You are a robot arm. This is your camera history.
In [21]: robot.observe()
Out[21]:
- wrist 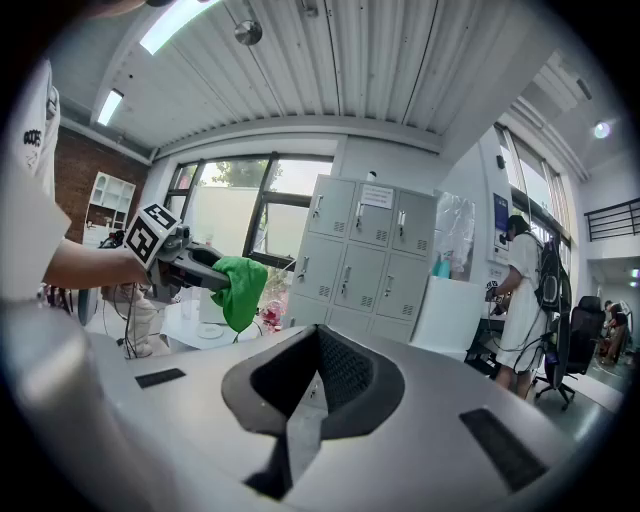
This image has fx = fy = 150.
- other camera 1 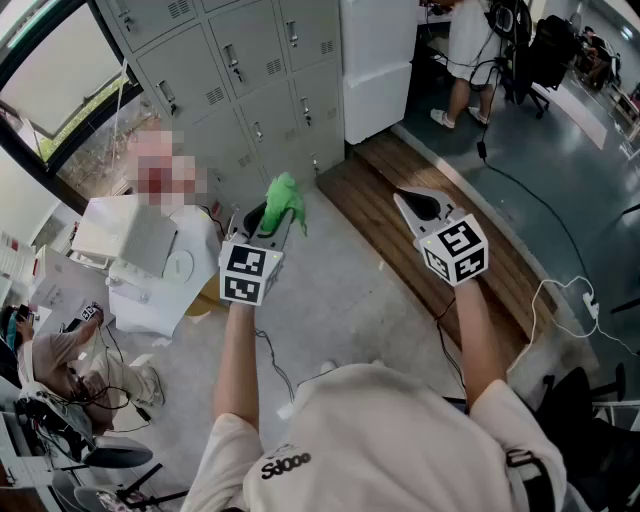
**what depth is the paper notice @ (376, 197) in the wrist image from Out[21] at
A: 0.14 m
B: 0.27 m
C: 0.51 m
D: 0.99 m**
D

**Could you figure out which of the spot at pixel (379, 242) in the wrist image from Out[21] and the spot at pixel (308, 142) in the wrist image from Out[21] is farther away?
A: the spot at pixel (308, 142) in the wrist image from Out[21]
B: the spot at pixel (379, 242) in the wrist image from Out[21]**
A

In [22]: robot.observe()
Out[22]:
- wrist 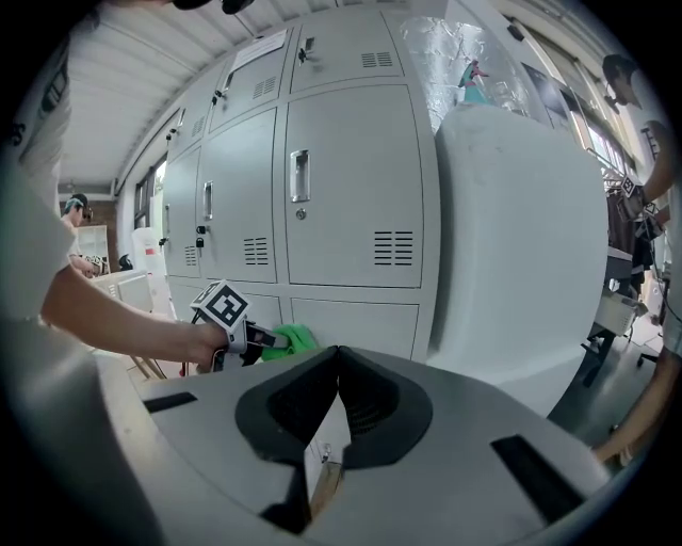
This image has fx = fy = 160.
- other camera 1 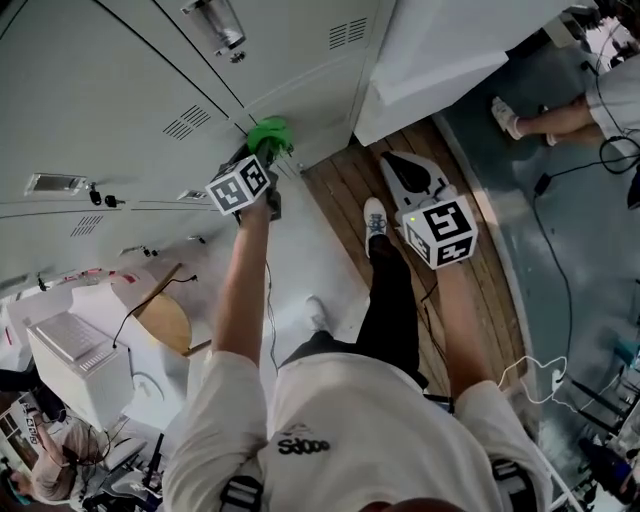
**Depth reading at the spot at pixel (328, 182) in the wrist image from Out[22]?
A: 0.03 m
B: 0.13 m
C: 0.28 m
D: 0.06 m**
C

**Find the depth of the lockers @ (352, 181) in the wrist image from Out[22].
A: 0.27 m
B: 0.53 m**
A

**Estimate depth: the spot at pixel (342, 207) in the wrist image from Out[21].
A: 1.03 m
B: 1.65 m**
A

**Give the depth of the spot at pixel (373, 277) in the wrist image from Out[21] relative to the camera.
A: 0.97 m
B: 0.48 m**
A

